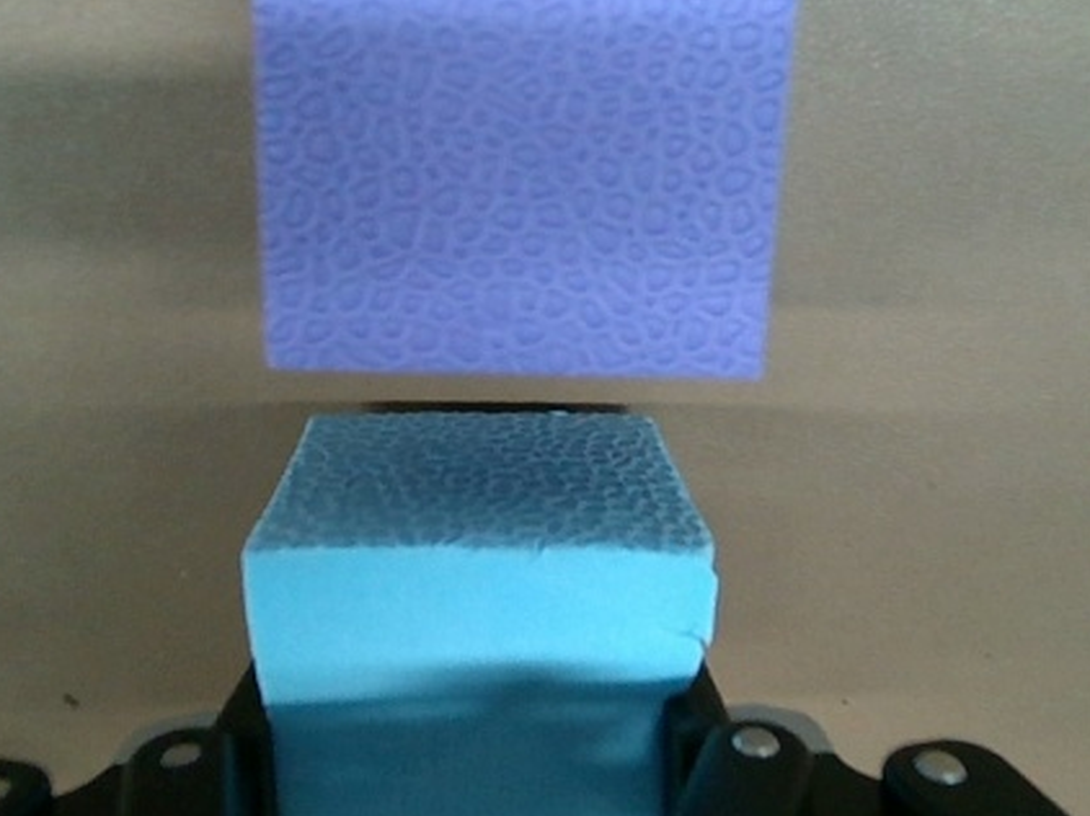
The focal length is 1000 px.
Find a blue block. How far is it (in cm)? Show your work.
Pixel: (484, 590)
Opposite edges: (257, 666), (698, 666)
Size in pixels = 698 - 257 = 441 px
Physical size ≈ 5.5 cm
Distance from the camera = focal length · physical size / size in pixels = 1000 · 5.5 / 441 = 12.5 cm
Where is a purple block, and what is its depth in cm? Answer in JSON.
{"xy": [525, 47], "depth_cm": 11.7}
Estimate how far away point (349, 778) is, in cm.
12.7
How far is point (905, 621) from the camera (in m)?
0.20
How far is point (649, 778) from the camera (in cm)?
13.0
